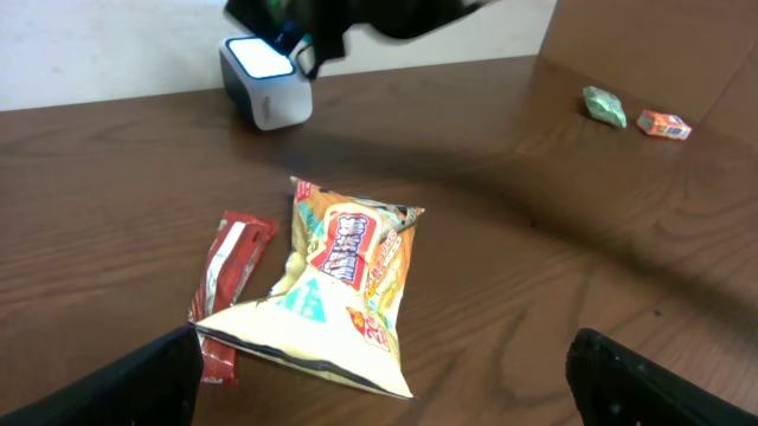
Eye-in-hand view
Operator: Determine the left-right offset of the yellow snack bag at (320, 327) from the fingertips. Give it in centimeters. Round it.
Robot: left 4 centimeters
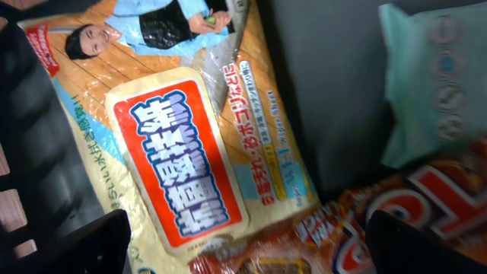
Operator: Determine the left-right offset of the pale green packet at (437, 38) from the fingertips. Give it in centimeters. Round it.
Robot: right 9 centimeters
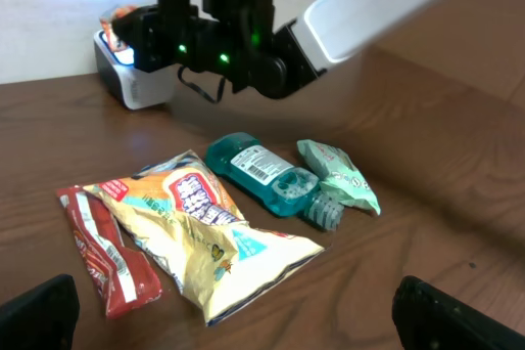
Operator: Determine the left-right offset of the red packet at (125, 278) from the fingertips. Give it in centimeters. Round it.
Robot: left 8 centimeters
